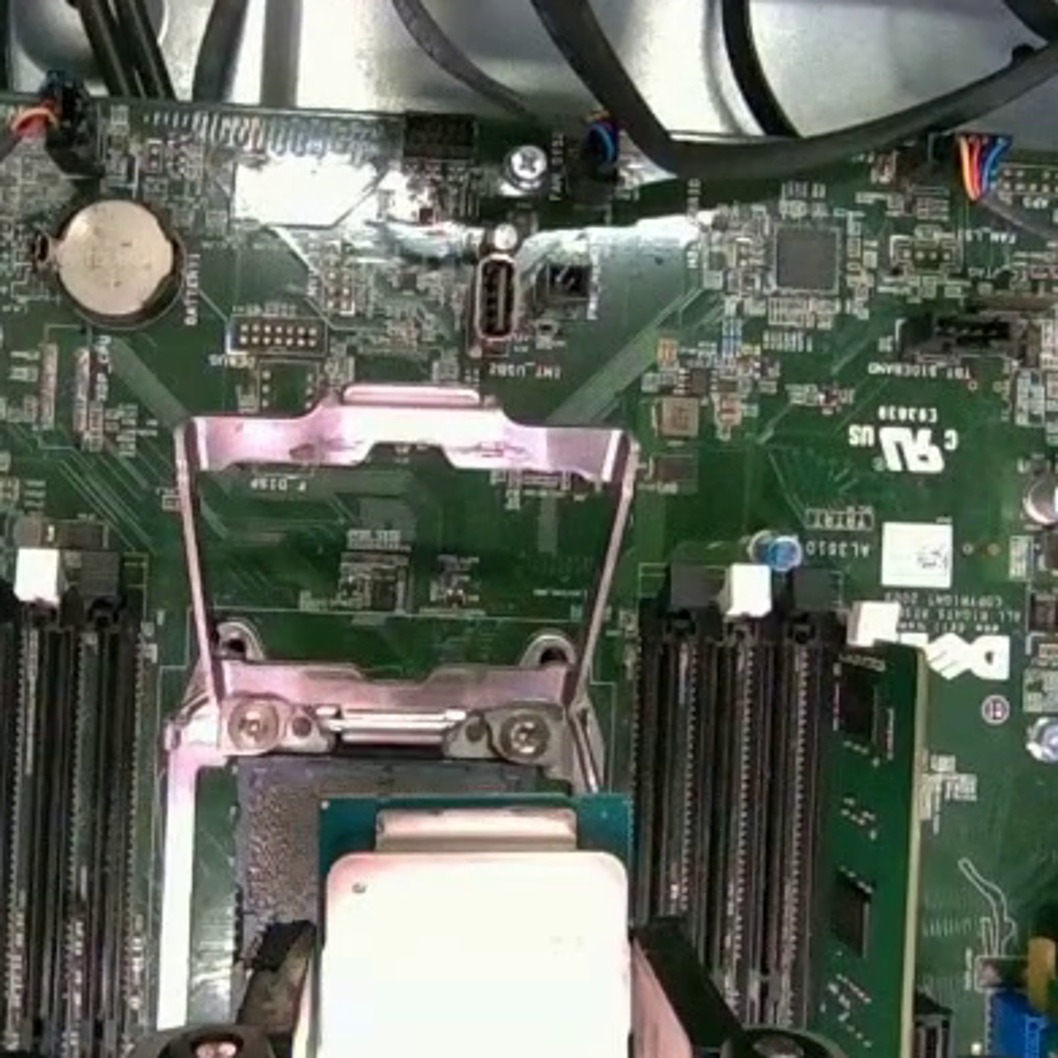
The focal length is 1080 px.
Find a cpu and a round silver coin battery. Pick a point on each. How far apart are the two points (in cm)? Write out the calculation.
Cpu: at (472, 989), depth ≈ 14.4 cm
Round silver coin battery: at (115, 263), depth ≈ 18.2 cm
Offset across the image ≈ 12.1 cm
Depth offset = 18.2 − 14.4 = 3.8 cm
Distance = √(offset across the image² + depth offset²) = √(12.1² + 3.8²) = 12.7 cm
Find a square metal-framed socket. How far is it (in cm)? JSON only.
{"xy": [258, 861], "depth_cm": 18.2}
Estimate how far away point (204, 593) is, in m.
0.180
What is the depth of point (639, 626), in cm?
19.0
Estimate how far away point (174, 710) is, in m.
0.185
